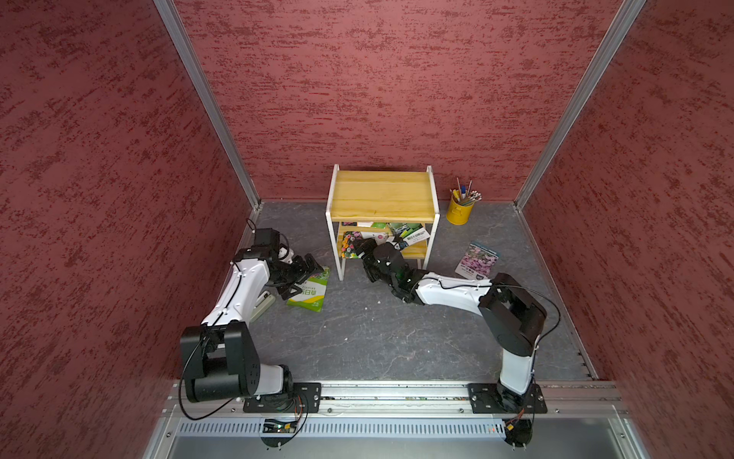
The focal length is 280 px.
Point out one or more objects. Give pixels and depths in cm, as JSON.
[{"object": "yellow pen cup", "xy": [460, 210], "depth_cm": 108.8}]
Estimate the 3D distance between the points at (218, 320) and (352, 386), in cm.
49.3
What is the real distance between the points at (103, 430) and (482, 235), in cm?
120.7
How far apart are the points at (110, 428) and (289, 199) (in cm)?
88.0
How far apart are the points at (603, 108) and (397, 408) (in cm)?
105.1
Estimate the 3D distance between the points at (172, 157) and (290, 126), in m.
0.382
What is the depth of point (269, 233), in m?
0.700
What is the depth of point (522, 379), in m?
0.597
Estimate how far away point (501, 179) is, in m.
1.181
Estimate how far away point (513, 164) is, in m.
1.121
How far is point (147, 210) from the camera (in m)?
0.678
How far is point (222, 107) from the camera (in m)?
0.943
